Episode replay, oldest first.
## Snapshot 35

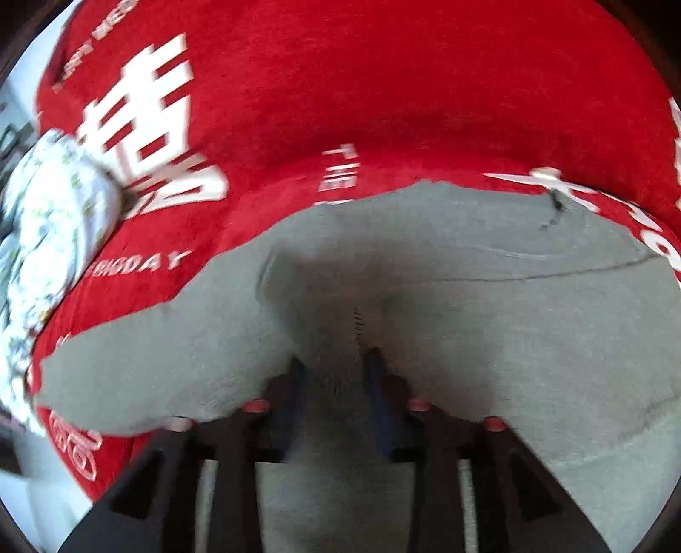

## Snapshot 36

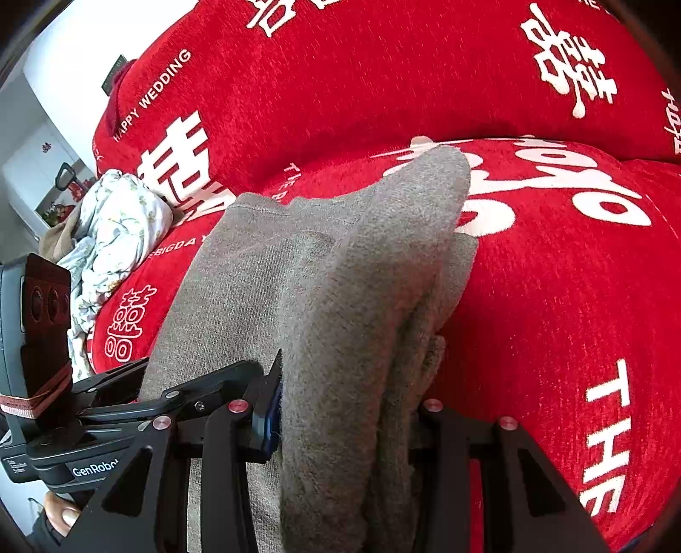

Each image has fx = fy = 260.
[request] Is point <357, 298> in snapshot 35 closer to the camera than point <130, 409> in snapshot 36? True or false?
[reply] false
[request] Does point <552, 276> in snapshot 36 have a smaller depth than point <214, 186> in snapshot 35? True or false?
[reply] true
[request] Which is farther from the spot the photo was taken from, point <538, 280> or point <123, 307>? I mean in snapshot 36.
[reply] point <123, 307>
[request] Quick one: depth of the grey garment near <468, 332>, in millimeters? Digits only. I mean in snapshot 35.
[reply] 152
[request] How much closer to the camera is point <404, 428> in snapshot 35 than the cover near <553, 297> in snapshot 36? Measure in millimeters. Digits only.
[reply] 60
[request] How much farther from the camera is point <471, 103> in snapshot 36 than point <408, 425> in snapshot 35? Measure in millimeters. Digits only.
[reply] 194
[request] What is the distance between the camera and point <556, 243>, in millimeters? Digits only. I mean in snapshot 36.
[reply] 153
